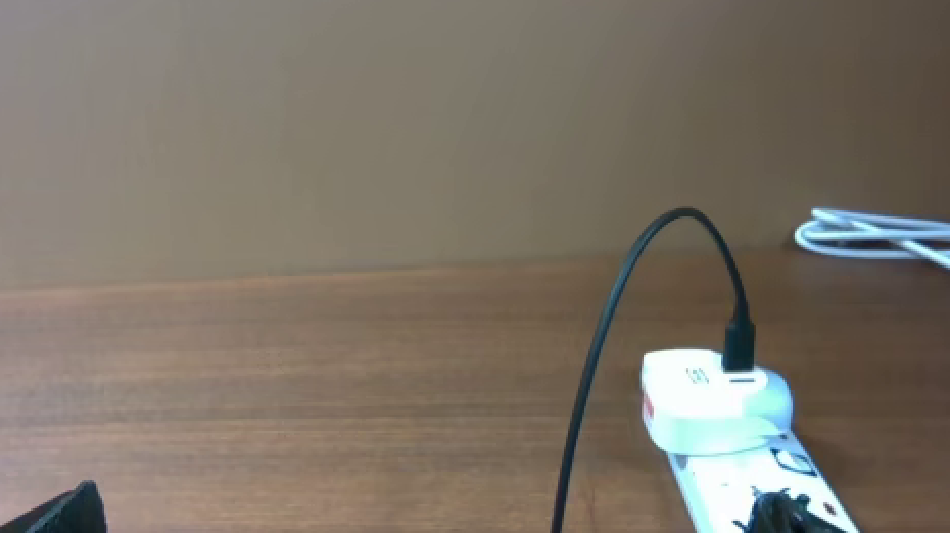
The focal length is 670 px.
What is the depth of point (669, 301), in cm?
53.1
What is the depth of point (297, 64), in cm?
56.3
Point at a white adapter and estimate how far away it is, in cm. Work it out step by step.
Pixel: (720, 415)
Opposite edges: (677, 480), (790, 428)
Apparent size = √((790 − 677)² + (480 − 428)²) = 124 px
True size ≈ 6.1 cm
Depth = focal length × true size ÷ apparent size = 670 × 6.1 ÷ 124 = 33.0 cm
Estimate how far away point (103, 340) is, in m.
0.555
